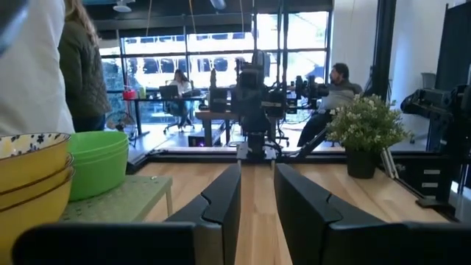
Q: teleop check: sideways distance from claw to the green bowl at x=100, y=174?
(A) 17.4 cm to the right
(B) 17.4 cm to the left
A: (B)
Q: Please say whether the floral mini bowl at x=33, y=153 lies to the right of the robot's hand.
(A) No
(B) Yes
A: (A)
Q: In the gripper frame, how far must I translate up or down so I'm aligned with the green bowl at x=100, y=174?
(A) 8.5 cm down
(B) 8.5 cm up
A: (A)
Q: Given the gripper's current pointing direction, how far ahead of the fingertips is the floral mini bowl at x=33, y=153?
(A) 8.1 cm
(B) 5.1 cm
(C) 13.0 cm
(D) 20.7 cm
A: (B)
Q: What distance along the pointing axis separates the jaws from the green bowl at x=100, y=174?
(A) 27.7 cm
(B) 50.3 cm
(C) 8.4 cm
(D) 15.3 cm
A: (D)
